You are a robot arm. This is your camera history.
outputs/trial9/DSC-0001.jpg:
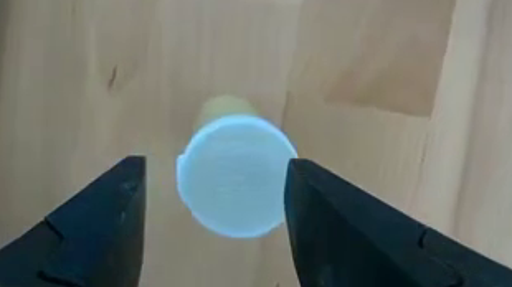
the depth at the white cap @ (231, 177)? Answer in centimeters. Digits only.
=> 12.3
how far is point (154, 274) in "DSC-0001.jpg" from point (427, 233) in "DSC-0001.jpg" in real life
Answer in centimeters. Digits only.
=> 13.2
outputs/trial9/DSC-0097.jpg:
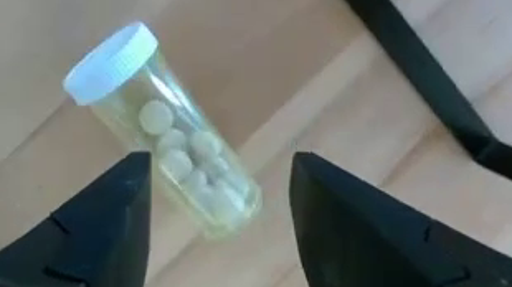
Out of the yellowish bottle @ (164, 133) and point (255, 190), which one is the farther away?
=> point (255, 190)
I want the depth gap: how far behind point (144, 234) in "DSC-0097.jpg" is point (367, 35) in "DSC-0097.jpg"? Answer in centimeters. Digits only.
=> 8.2
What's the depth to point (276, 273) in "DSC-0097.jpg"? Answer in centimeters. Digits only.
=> 19.1
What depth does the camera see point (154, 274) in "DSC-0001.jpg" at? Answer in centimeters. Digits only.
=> 19.2
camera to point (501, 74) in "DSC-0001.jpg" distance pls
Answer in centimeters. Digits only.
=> 18.4
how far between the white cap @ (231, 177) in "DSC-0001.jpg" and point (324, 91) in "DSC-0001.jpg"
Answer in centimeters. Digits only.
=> 7.1
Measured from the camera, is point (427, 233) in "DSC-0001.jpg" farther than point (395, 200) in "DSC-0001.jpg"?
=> No.
